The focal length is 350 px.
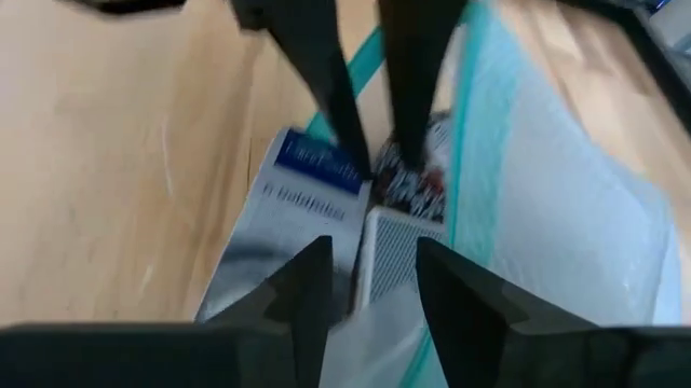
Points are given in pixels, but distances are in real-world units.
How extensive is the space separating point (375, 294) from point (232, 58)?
0.515 ft

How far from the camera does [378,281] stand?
0.154m

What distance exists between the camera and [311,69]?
0.386ft

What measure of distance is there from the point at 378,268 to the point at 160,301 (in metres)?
0.089

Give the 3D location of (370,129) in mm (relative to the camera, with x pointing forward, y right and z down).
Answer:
(208, 16, -39)

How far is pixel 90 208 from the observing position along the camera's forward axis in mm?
143

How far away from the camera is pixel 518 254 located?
0.197 metres

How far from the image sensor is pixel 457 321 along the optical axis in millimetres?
78

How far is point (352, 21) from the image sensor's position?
0.261 metres

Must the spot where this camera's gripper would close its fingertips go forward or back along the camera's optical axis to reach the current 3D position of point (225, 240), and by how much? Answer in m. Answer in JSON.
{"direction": "forward", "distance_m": 0.045}

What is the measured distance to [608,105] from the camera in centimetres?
32.0

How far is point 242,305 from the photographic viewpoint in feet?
0.210

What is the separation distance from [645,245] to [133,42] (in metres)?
0.347

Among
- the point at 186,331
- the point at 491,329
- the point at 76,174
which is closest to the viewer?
the point at 186,331

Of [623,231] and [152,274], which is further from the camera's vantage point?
[623,231]

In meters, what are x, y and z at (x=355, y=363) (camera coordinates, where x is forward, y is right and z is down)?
(0.140, 0.005, 0.067)

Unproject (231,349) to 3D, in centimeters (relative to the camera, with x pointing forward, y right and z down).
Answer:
(3.4, -1.1, 1.5)

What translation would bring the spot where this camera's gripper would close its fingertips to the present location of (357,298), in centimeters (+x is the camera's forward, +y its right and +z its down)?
(4.0, -0.5, 2.5)

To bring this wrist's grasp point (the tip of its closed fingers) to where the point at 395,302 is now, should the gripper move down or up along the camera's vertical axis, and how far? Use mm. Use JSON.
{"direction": "down", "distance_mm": 28}

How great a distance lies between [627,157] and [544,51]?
4.86 inches

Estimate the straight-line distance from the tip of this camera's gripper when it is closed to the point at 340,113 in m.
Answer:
0.054

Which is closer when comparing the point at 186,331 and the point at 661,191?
the point at 186,331

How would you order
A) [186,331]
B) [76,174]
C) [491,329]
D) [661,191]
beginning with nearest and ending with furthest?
1. [186,331]
2. [491,329]
3. [76,174]
4. [661,191]

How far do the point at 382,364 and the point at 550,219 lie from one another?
145mm

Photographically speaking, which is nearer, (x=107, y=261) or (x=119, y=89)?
(x=107, y=261)

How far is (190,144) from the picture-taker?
0.562 feet

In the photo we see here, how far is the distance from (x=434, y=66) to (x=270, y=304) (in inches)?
3.71
